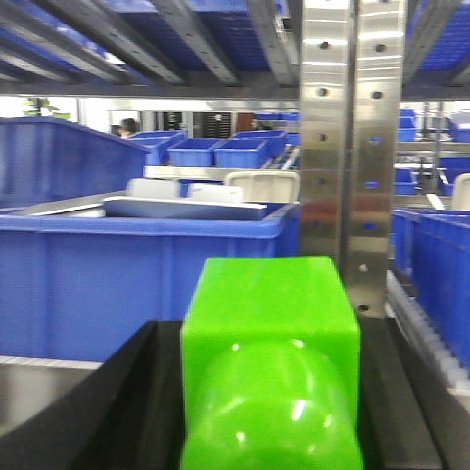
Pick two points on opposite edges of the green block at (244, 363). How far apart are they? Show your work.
True size ≈ 3.1 cm
Opposite edges: (182, 363), (359, 363)
Size in pixels = 359 - 182 = 177 px
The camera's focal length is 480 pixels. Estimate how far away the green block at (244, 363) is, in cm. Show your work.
Depth = focal length * true size / size in pixels = 480 * 3.1 / 177 = 8.4 cm
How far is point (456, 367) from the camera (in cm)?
55.0
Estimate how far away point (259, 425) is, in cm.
7.2
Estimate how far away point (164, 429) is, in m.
0.090
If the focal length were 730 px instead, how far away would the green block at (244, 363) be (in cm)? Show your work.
Depth = focal length * true size / size in pixels = 730 * 3.1 / 177 = 12.8 cm
